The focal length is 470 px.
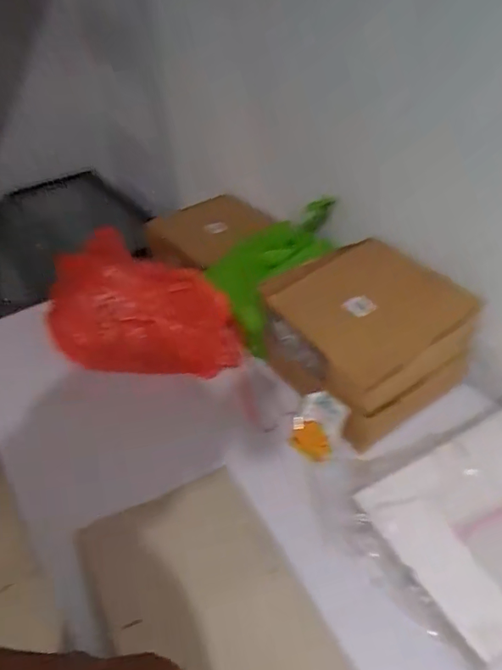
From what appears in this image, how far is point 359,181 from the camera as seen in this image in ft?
3.039

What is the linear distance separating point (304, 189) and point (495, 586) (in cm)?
73.9

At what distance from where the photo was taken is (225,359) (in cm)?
91.4

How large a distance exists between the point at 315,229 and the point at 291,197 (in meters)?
0.085

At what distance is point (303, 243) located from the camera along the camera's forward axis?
1002 mm

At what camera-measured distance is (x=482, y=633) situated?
556 millimetres

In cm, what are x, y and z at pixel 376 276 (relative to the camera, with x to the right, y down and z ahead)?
(21.4, -10.1, 81.1)

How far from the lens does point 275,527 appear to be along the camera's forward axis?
2.297 feet

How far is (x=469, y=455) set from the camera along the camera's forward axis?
702mm

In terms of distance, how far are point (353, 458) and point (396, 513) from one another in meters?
0.115

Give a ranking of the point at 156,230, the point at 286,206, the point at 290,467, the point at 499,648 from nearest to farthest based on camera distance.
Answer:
the point at 499,648, the point at 290,467, the point at 286,206, the point at 156,230

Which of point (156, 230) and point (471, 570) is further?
point (156, 230)

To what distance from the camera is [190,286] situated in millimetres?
907

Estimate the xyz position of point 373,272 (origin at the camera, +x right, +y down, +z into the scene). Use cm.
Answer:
(21.2, -10.8, 81.8)

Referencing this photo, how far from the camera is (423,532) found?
2.150 ft

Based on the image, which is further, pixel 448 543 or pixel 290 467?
pixel 290 467

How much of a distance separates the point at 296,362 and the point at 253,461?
18.5 centimetres

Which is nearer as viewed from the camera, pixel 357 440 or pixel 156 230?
pixel 357 440

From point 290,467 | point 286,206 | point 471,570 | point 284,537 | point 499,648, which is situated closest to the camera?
point 499,648

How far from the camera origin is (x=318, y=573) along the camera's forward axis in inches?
25.97

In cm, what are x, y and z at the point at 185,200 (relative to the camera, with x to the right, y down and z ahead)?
(-14.8, -30.3, 106.6)

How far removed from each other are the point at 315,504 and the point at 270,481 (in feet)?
0.304

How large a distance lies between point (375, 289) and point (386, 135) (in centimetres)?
29.1
